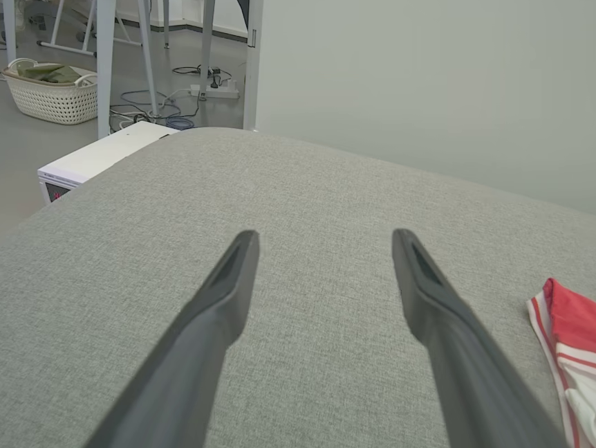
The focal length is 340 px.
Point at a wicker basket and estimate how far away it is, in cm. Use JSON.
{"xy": [52, 94], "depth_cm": 110.8}
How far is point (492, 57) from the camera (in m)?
0.59
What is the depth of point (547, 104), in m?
0.60
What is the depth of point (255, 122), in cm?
80.0
